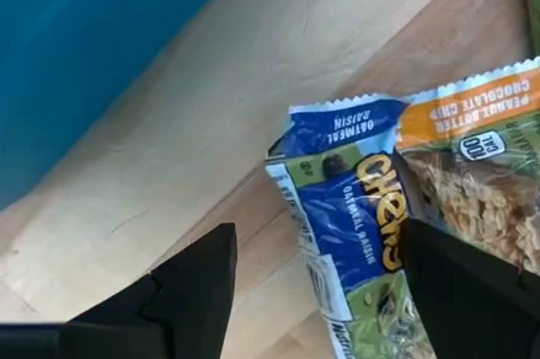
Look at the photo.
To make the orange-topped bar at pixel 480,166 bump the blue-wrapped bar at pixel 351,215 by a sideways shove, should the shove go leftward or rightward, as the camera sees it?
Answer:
leftward
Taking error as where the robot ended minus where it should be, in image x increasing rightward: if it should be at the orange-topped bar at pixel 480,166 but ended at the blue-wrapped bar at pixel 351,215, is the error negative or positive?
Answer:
negative
